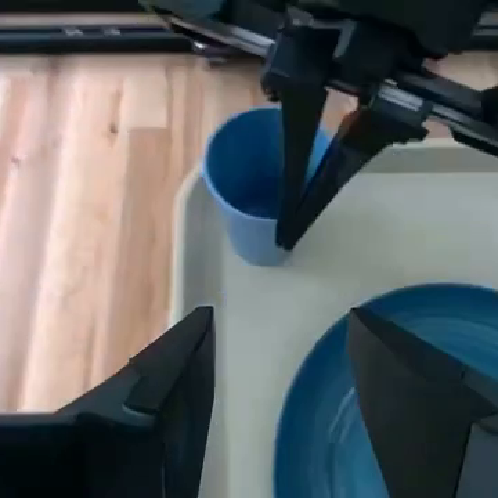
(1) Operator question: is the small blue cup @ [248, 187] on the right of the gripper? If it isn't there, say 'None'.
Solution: no
